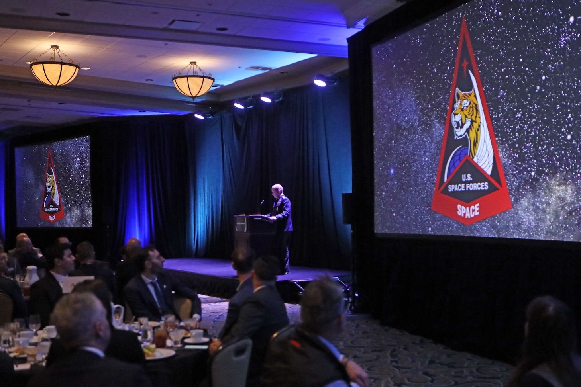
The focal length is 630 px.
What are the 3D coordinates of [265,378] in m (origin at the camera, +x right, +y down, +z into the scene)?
(-0.08, 0.60, 2.04)

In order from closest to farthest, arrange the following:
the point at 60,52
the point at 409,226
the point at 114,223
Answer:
the point at 409,226
the point at 60,52
the point at 114,223

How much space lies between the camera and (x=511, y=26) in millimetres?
5377

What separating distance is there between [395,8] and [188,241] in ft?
29.4

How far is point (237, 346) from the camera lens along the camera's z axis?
2.95 meters

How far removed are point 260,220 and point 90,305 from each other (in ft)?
26.2

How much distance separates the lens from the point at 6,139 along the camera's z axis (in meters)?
18.3

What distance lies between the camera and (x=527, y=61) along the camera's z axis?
522 centimetres

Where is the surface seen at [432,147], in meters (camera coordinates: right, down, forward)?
(1.43, -0.46, 6.40)

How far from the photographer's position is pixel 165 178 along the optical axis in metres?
15.1

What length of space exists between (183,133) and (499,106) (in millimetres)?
10431

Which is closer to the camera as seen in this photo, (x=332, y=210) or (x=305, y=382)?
(x=305, y=382)

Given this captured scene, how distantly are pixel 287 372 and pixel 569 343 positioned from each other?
83 centimetres

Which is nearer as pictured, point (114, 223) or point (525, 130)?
point (525, 130)

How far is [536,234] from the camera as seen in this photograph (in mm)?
5129

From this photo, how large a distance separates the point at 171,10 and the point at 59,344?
18.7 feet

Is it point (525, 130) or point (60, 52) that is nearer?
point (525, 130)

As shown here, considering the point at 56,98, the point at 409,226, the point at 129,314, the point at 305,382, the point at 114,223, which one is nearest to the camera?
the point at 305,382

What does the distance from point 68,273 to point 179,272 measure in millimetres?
6468

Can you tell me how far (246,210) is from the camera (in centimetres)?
1283

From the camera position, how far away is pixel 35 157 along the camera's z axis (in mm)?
17228

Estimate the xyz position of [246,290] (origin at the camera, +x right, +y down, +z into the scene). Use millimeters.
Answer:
(-277, 610, 3965)

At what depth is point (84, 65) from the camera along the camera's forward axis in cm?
1089
